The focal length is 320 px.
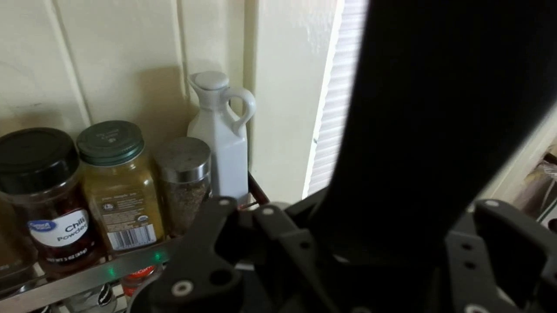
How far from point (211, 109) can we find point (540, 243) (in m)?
0.228

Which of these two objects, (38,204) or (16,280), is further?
(16,280)

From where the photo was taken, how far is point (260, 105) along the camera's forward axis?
324mm

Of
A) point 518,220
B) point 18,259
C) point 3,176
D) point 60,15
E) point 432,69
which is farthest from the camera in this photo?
point 18,259

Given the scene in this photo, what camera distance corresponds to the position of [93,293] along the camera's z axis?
1.048 feet

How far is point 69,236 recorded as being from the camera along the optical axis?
0.236 m

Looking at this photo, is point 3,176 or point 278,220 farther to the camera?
point 3,176

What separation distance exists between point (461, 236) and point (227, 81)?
0.699 ft

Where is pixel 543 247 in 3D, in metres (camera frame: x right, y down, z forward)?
(0.083, 0.029, 0.101)

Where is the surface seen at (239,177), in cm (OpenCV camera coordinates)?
(-4.1, 1.9, 31.3)

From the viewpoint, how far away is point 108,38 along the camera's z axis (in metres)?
0.242

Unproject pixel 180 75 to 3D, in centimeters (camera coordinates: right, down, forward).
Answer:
(-8.9, -7.3, 28.4)

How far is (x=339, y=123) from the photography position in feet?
1.836

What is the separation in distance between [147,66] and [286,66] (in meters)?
0.127

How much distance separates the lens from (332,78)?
0.489m

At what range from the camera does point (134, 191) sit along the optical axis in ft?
0.769

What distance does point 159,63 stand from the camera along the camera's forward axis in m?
0.270

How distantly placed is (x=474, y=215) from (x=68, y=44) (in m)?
0.275

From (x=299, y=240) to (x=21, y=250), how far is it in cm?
25.4

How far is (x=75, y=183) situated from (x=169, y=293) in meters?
0.180

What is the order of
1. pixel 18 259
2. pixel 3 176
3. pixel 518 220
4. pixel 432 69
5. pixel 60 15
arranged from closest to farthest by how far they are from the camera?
pixel 432 69
pixel 518 220
pixel 3 176
pixel 60 15
pixel 18 259

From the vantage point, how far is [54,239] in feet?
0.758
